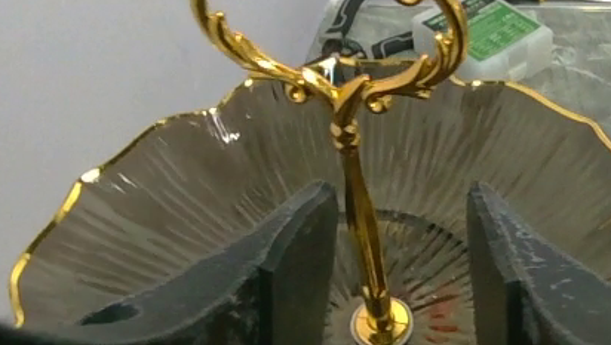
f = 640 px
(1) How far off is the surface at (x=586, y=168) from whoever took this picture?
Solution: 17.7 cm
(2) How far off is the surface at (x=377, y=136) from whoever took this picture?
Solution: 20.5 cm
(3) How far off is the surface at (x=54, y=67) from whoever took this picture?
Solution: 34.6 cm
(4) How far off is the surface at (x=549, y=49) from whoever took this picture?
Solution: 55.1 cm
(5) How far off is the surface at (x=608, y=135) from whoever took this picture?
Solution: 49.5 cm
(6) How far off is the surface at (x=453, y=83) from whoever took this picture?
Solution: 20.2 cm
